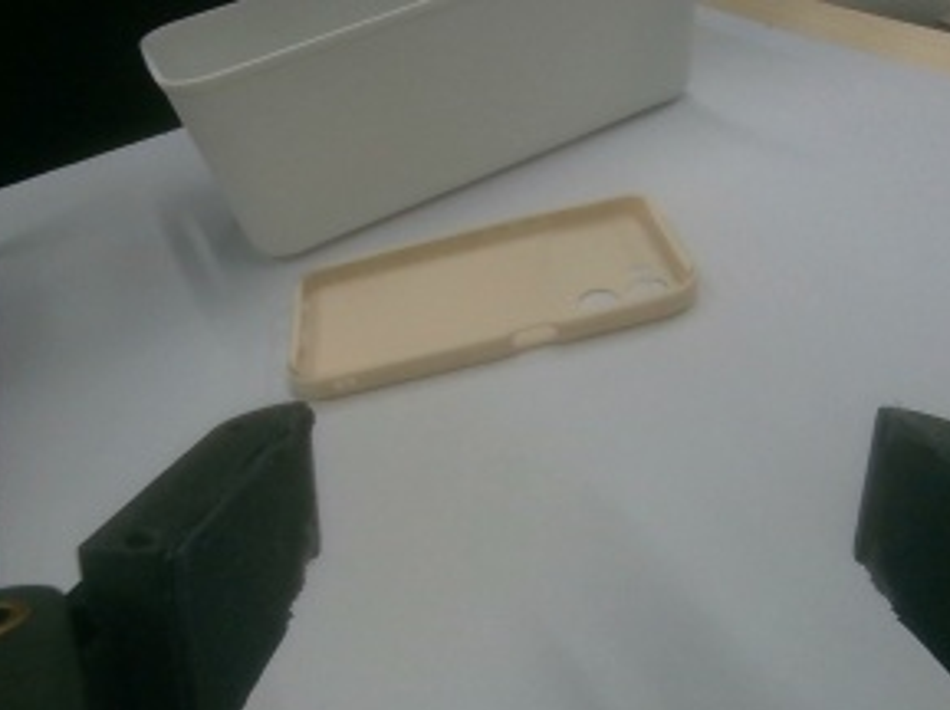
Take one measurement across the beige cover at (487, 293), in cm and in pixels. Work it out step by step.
Real size ≈ 16.8 cm
Edges: (294, 342), (676, 246)
Size in the image = √((676 - 294)² + (342 - 246)²) = 394 px
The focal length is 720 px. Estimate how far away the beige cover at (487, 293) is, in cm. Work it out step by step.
Depth = focal length × real size / size in the image = 720 × 16.8 / 394 = 30.7 cm
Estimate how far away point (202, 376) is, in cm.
30.4
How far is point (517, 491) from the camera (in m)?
0.24
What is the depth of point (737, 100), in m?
0.40
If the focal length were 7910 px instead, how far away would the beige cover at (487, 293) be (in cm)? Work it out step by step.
Depth = focal length × real size / size in the image = 7910 × 16.8 / 394 = 337.3 cm
